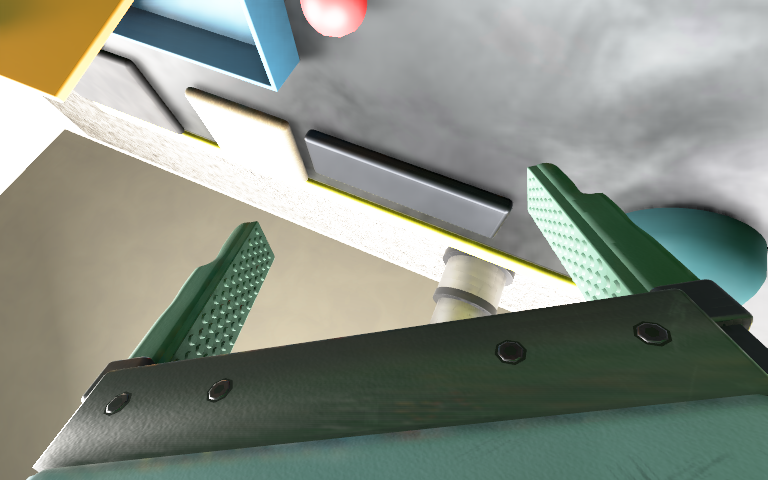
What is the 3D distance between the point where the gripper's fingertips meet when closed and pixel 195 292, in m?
0.078

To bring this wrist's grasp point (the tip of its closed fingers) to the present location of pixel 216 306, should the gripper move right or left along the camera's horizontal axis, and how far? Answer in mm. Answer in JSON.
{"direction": "left", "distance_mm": 57}

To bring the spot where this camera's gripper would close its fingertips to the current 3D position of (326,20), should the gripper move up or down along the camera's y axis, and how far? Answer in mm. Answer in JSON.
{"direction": "up", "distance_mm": 104}

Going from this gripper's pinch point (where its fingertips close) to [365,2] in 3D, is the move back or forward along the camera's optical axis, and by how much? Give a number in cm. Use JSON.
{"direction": "forward", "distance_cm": 4.0}

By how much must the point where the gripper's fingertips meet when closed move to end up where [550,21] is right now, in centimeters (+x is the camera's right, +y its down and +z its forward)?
(7.8, -9.6, 2.4)

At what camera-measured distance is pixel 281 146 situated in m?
0.374

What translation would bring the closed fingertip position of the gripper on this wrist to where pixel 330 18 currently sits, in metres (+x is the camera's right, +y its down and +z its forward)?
(-0.030, -0.104, 0.035)

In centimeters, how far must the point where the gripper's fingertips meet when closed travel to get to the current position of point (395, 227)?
236.6

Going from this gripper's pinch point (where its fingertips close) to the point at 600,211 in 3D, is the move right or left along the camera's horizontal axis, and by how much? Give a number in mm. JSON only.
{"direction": "right", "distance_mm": 59}

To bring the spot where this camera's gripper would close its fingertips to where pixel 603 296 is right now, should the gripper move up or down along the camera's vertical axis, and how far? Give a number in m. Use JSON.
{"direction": "down", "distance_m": 0.024}

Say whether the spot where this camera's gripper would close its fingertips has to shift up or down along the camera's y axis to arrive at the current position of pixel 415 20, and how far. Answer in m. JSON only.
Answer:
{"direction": "up", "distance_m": 0.114}

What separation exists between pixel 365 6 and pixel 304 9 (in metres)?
0.032

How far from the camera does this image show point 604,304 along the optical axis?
61 millimetres

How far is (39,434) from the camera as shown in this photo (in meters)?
2.703

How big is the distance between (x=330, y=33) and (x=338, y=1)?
18 millimetres

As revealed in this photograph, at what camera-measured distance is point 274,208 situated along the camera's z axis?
10.661 feet

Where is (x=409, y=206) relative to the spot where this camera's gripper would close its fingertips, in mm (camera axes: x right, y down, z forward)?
(23, -24, 215)

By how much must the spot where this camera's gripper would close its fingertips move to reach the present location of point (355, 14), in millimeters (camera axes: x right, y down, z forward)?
(-18, -108, 38)

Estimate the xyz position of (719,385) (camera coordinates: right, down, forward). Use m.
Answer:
(0.043, 0.019, 0.046)

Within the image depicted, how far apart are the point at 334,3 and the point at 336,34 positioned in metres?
0.017
